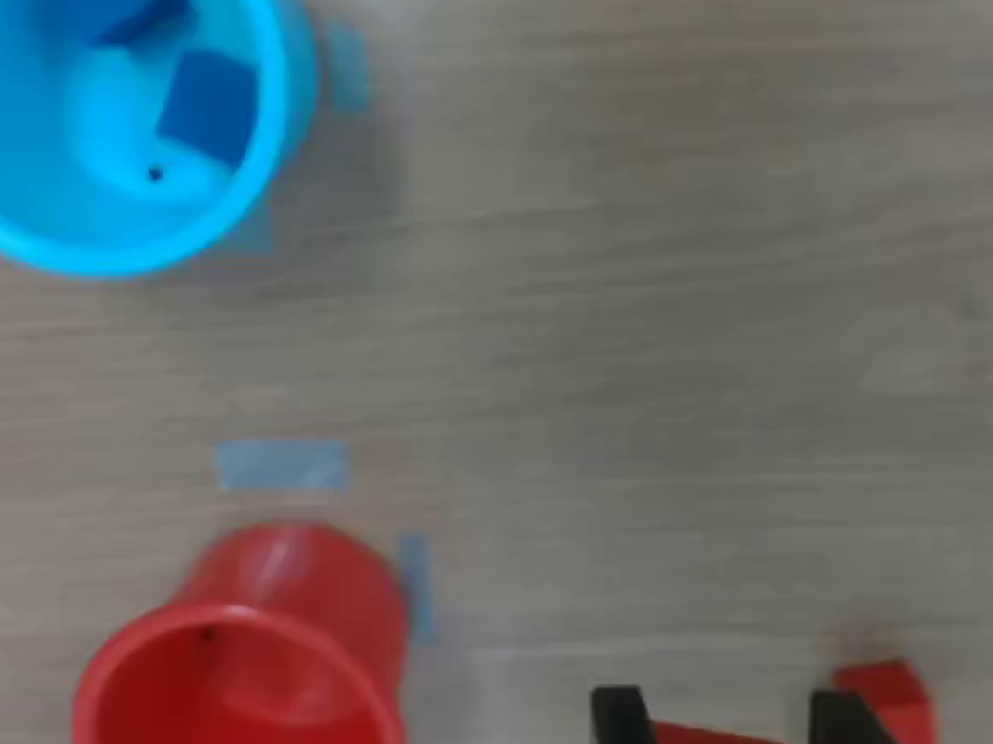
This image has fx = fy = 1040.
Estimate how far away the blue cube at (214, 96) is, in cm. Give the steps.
True size ≈ 2.9 cm
Opposite edges: (197, 150), (228, 57)
Size in the image = √((228 - 197)² + (150 - 57)²) = 98 px
Depth = focal length × true size / size in the image = 1040 × 2.9 / 98 = 30.8 cm
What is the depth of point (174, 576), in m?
0.367
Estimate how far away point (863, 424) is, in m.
0.341
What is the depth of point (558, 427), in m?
0.345
